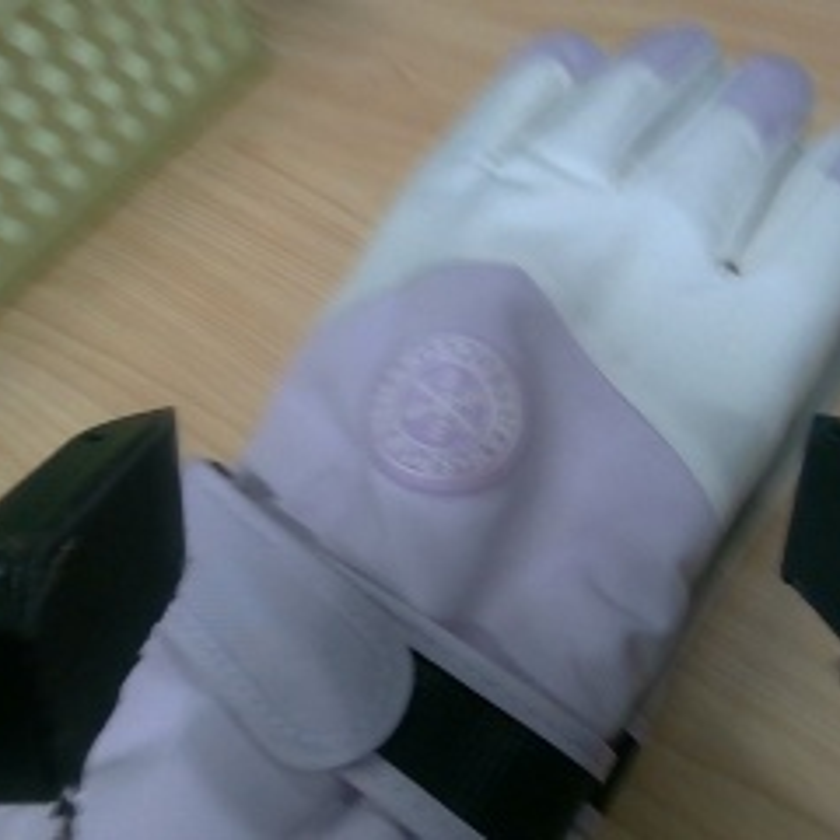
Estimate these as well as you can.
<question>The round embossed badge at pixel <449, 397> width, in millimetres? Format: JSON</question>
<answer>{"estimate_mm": 27}</answer>
